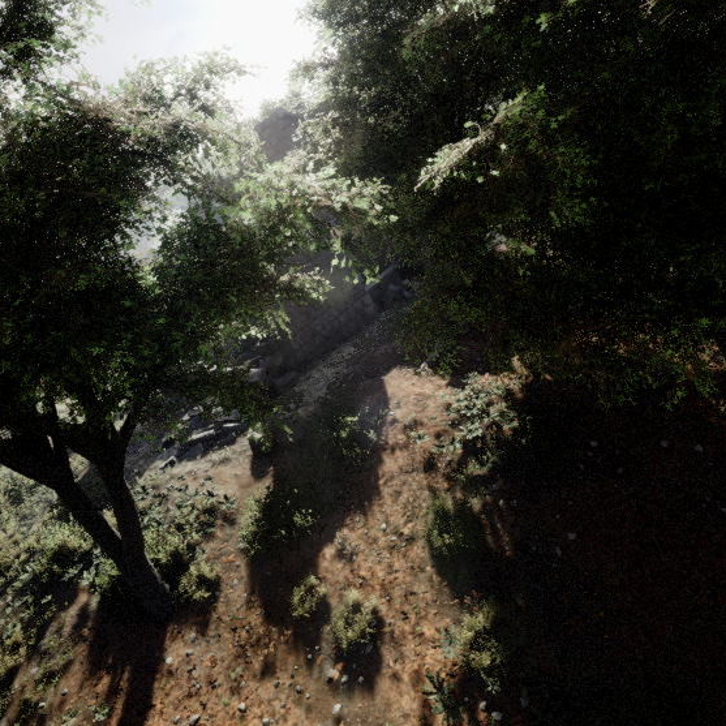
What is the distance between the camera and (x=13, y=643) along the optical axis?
23.0 ft

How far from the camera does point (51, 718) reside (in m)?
6.12

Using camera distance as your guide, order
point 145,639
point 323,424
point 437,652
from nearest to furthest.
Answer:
1. point 437,652
2. point 145,639
3. point 323,424

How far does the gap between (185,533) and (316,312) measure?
7.47 meters

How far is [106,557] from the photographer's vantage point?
760 cm

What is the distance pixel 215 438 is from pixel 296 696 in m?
6.37

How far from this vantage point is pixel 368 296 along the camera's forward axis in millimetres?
15481

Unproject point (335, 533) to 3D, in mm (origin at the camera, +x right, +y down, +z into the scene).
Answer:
(-483, 2940, 7366)

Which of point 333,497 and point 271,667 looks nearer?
point 271,667

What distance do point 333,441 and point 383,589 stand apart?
2804 mm

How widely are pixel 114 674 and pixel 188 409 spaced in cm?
681

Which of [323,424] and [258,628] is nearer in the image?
[258,628]

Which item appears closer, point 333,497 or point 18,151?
point 18,151

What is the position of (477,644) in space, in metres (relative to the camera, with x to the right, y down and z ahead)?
(1.46, 3.59, 5.56)

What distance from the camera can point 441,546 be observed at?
6498 mm

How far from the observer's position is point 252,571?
706cm

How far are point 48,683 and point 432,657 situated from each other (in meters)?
5.84

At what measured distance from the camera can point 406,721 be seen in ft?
16.9

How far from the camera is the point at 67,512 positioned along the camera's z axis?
9.57 m

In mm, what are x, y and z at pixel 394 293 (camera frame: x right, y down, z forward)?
(1324, -2988, 17785)

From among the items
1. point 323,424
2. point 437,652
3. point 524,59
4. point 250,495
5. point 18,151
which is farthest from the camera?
point 323,424

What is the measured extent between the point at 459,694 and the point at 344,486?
3.49m

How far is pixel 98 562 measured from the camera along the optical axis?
7779 millimetres
